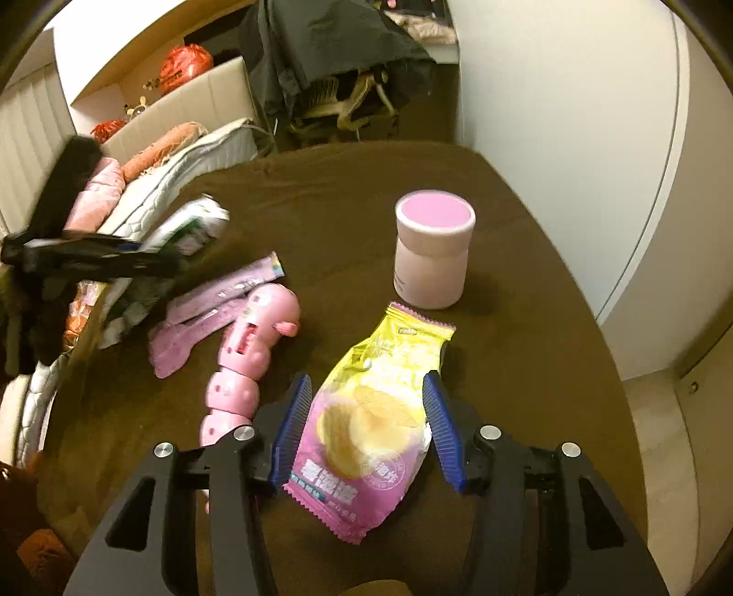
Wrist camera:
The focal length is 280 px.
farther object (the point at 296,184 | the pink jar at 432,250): point at 296,184
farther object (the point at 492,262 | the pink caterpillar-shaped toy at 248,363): point at 492,262
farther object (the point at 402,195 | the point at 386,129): point at 386,129
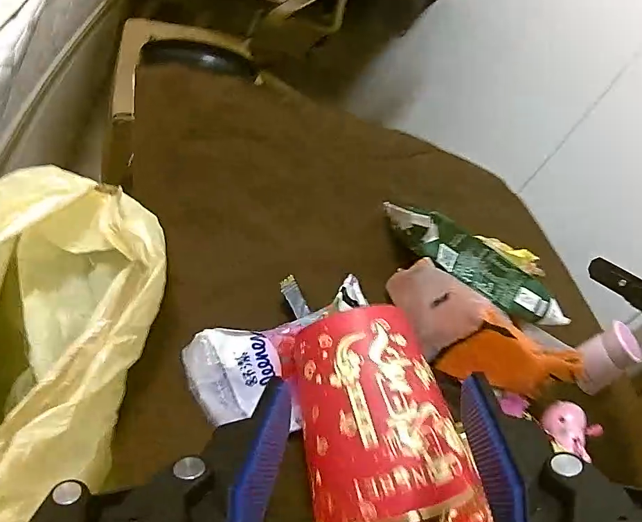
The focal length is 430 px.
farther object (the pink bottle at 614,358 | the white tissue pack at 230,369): pink bottle
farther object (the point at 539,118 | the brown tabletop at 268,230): point at 539,118
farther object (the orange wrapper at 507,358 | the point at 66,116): point at 66,116
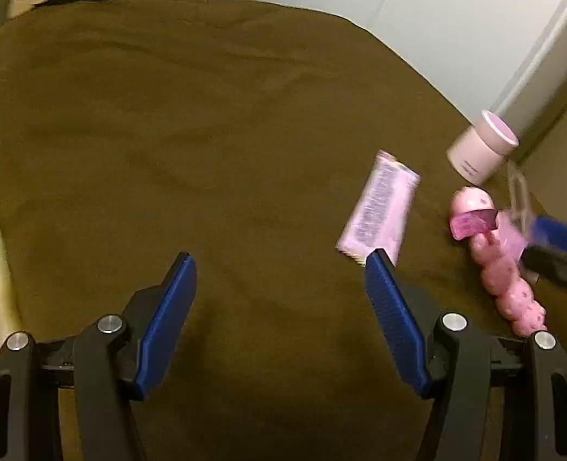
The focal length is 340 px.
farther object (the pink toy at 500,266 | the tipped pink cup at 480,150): tipped pink cup
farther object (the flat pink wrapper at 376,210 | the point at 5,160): flat pink wrapper at 376,210
